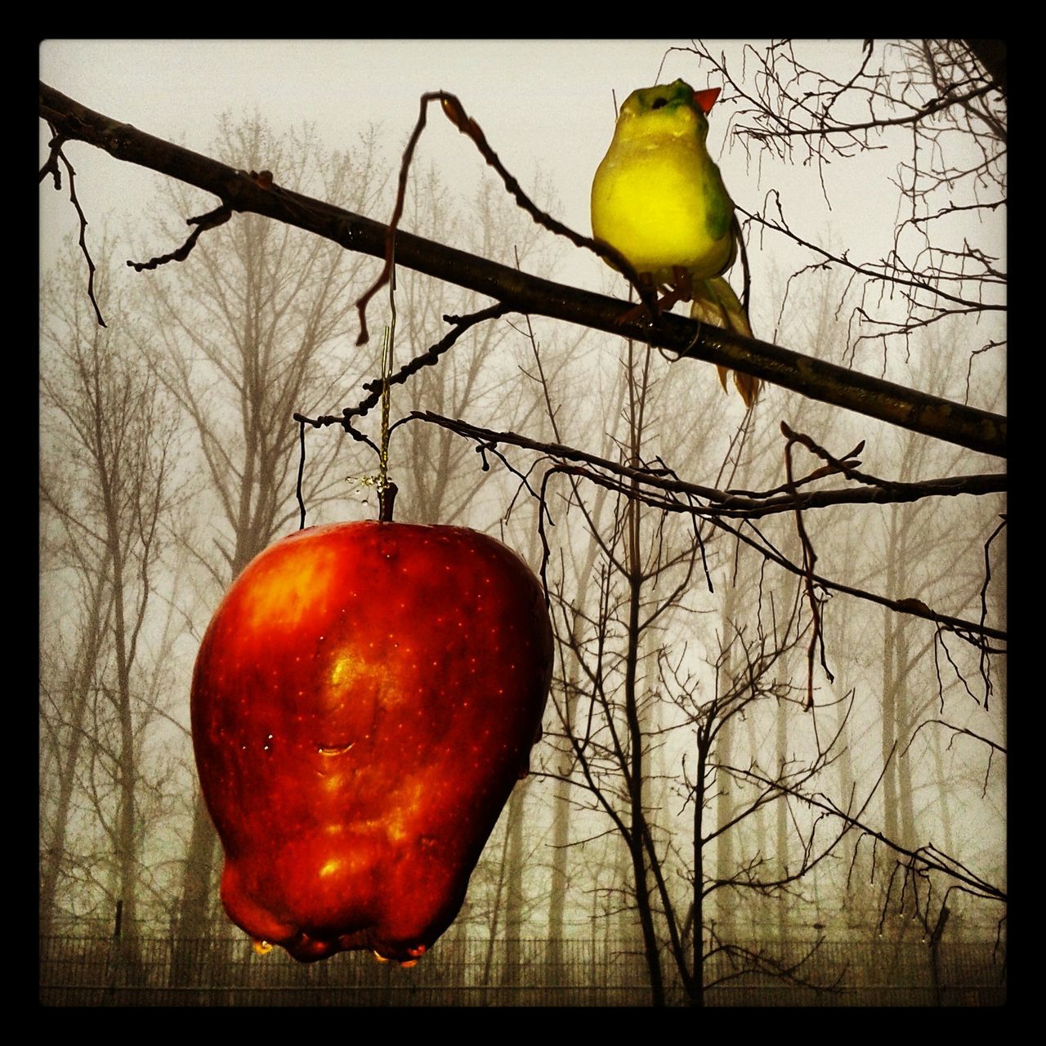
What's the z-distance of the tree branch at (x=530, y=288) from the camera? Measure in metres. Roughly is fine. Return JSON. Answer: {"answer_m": 0.34}
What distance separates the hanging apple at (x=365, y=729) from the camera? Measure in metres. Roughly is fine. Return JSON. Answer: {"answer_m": 0.31}
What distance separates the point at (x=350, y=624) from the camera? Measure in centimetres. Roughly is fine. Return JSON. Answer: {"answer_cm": 31}
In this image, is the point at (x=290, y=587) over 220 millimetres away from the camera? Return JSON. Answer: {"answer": true}
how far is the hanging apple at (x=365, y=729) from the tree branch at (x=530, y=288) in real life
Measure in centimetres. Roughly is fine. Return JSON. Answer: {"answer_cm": 10}
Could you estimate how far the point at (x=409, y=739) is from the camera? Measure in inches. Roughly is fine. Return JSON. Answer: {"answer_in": 12}
